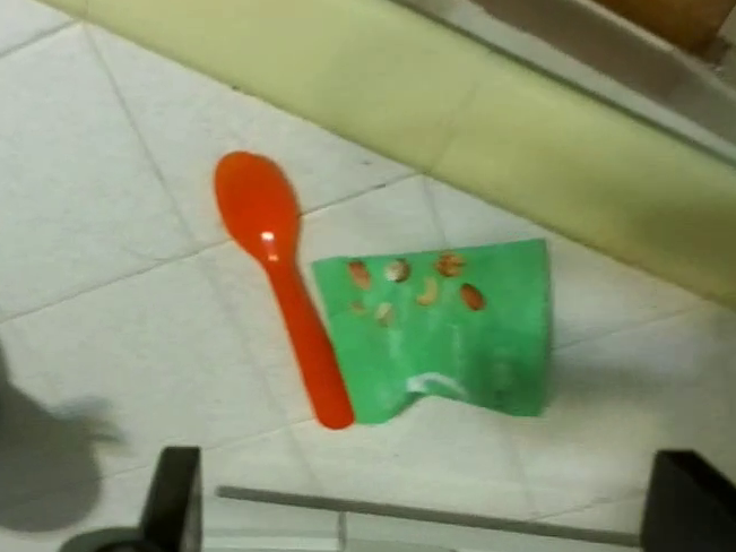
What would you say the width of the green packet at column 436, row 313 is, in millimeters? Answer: 66 millimeters
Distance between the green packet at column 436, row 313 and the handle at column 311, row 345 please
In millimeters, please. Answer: 64 millimeters
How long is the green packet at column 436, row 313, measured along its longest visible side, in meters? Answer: 0.096 meters
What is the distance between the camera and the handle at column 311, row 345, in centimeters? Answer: 40.3 centimeters
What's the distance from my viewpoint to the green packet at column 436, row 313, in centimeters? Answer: 37.2 centimeters
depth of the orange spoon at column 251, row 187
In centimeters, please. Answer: 36.1 centimeters
